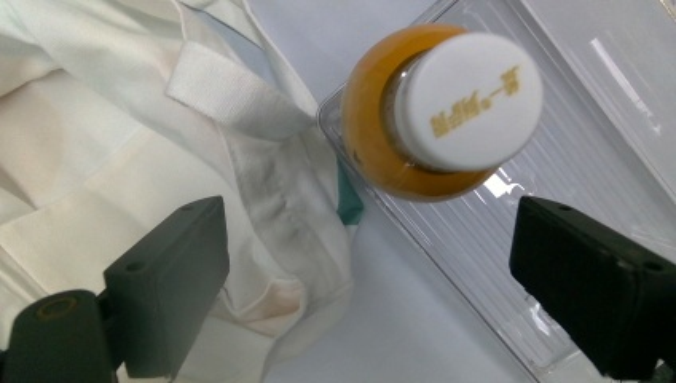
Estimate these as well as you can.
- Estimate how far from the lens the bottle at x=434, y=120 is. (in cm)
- 7.5 centimeters
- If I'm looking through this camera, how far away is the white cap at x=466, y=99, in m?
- 0.073 meters
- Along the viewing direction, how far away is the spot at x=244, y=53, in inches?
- 9.5 inches
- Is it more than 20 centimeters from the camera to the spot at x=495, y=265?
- yep
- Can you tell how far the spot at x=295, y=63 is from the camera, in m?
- 0.242 meters
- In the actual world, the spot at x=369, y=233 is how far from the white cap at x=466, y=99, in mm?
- 189 millimeters
